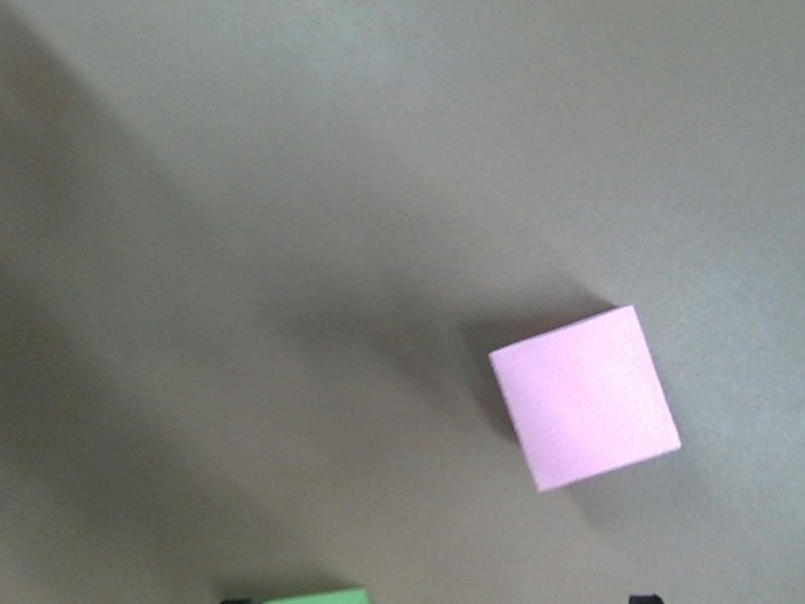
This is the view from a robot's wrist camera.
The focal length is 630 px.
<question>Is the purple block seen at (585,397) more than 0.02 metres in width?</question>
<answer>yep</answer>
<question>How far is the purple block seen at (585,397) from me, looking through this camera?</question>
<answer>0.241 metres</answer>
